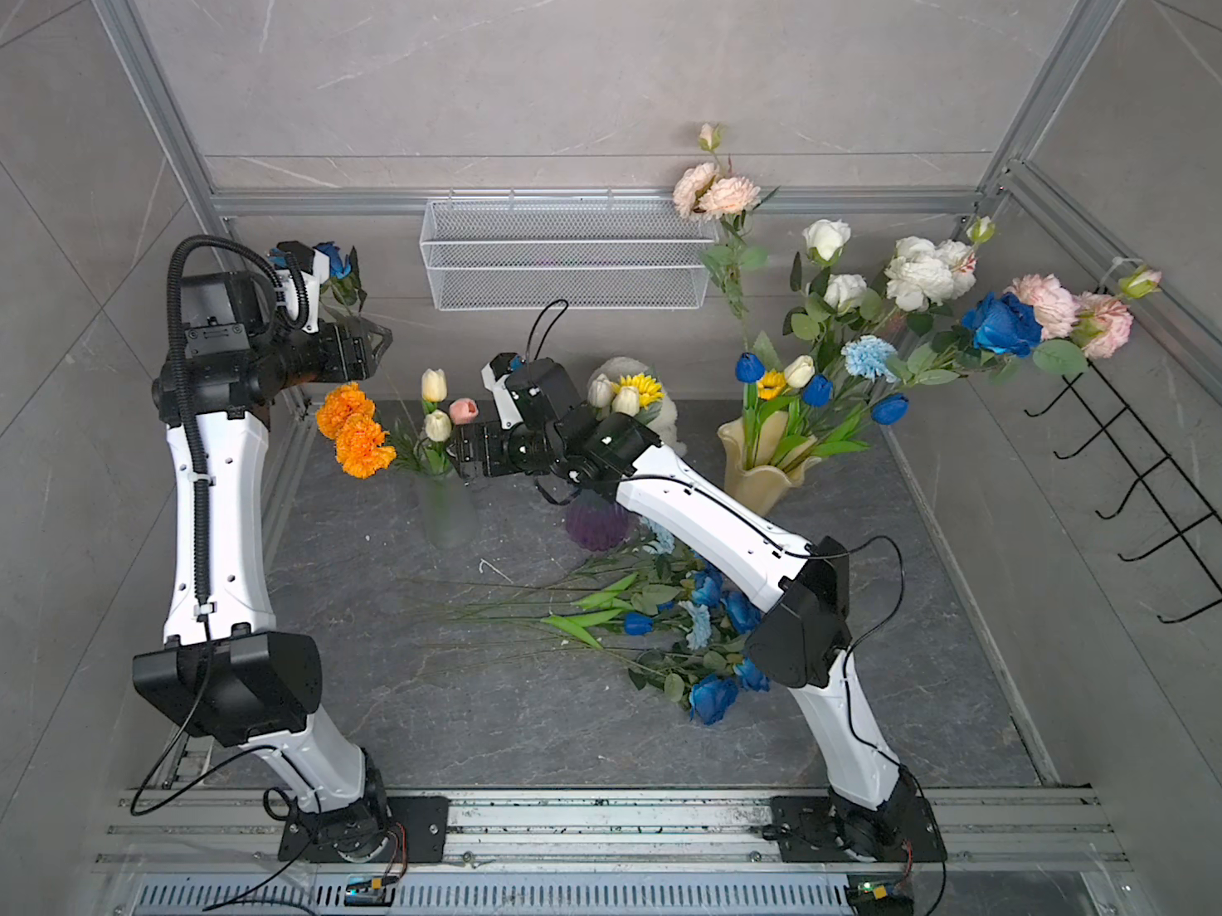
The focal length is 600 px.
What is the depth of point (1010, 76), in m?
0.818
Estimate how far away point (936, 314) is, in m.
0.768
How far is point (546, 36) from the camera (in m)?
0.771
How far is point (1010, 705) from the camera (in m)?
0.900
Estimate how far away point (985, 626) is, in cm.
97.6
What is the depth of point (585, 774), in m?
0.797
